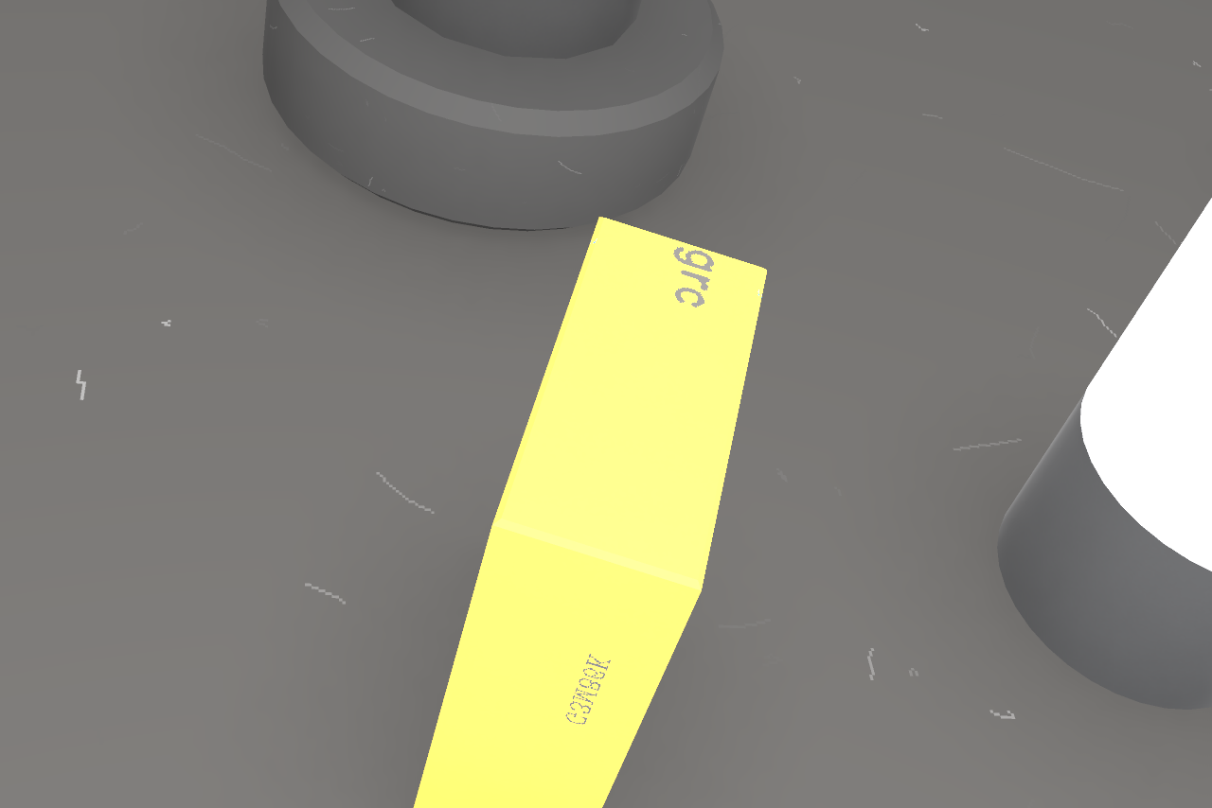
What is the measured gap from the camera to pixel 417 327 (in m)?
0.33

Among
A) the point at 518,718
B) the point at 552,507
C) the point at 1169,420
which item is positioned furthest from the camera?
the point at 1169,420

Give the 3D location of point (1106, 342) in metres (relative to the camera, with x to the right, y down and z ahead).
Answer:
(0.125, -0.015, 0.381)

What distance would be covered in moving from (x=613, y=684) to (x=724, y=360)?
0.05 meters

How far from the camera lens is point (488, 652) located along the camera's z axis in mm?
208

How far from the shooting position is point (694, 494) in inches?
7.85

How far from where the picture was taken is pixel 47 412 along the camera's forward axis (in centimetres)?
29.1

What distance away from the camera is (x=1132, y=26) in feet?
1.64

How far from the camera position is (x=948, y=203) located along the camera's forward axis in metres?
0.41

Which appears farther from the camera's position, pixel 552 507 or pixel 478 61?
pixel 478 61

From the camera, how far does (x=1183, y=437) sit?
26.7 centimetres

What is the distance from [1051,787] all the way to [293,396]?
165 mm

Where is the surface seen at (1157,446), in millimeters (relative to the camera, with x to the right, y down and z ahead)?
(98, 7, 272)

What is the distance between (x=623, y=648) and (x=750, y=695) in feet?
0.29

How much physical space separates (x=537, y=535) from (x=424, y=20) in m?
0.19

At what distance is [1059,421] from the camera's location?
1.170 ft

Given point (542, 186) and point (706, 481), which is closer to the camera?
point (706, 481)

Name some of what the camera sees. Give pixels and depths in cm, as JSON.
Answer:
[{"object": "box", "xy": [598, 528], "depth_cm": 19.2}]
